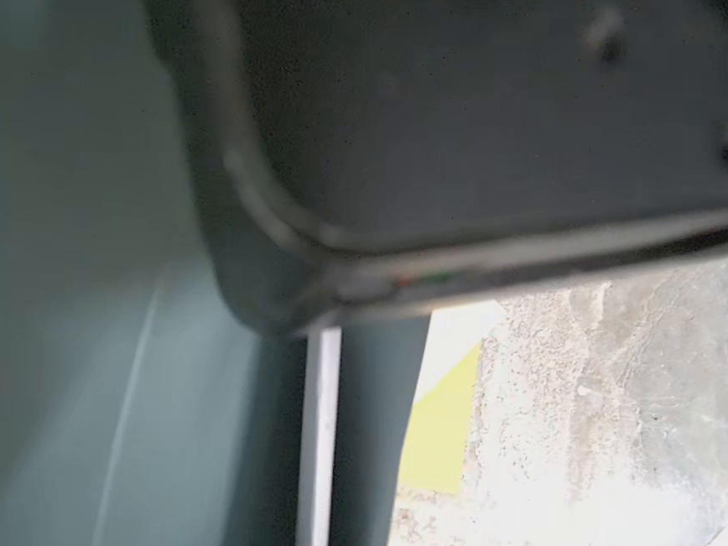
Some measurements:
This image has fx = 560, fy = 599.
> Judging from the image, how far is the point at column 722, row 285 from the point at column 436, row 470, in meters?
Roughly 0.196 m in a straight line.
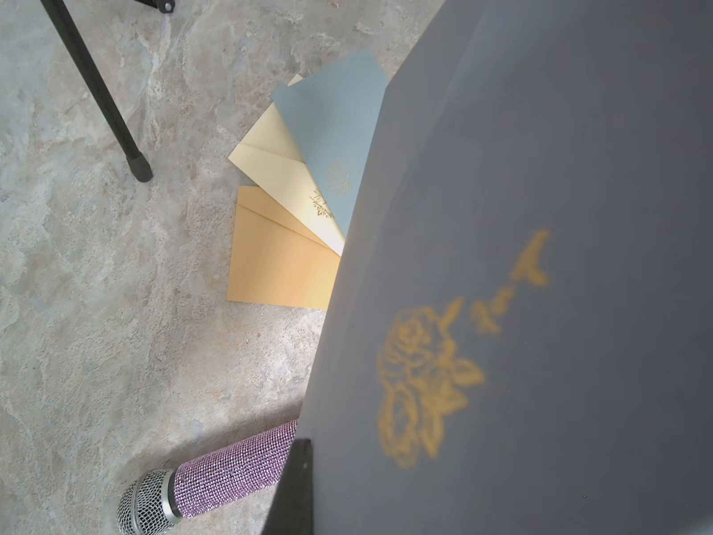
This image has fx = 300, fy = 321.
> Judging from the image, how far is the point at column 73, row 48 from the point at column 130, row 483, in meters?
Roughly 0.342 m in a straight line.
